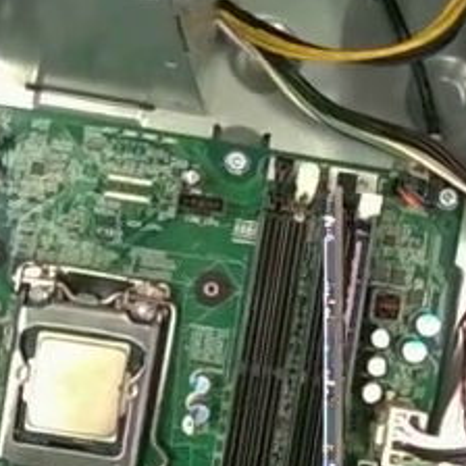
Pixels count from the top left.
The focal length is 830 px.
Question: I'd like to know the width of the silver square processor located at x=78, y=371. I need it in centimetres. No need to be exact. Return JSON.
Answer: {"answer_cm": 3}

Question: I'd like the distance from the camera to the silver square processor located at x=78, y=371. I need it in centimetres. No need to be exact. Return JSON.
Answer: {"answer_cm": 27}

